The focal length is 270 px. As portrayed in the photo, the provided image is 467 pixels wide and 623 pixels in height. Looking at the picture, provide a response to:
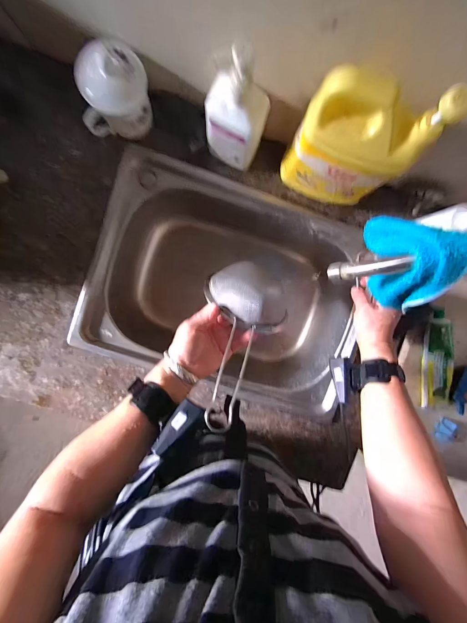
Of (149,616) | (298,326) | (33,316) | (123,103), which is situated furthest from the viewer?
(298,326)

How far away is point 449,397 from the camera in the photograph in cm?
53.8

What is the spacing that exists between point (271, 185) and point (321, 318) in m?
0.35

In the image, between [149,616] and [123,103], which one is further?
[123,103]

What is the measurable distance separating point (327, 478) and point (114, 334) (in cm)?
50.7

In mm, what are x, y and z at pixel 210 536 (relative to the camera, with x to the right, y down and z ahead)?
(-18, 173, 208)

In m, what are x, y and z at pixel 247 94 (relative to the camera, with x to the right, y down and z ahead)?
(0.018, -0.277, 0.346)

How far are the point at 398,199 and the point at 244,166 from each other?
1.027 feet

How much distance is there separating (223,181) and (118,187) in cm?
18.8

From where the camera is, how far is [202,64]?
0.54 meters

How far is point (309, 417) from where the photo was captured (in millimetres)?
552

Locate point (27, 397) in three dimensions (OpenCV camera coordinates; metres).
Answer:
(-0.394, 0.165, 0.518)

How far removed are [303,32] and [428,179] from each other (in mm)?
336

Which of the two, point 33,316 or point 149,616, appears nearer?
point 149,616

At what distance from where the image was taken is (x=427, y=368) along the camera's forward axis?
0.53 metres

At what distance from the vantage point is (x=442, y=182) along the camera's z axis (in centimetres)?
48.8

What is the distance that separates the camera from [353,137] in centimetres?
32.9

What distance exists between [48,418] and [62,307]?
3.406ft

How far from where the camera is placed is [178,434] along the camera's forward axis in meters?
0.31

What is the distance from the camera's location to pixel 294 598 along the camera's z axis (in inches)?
6.84

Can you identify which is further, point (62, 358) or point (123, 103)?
point (62, 358)

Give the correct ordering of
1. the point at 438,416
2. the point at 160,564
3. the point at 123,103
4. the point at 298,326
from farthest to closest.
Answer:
the point at 298,326 > the point at 438,416 > the point at 123,103 > the point at 160,564

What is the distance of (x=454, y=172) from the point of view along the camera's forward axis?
18.64 inches
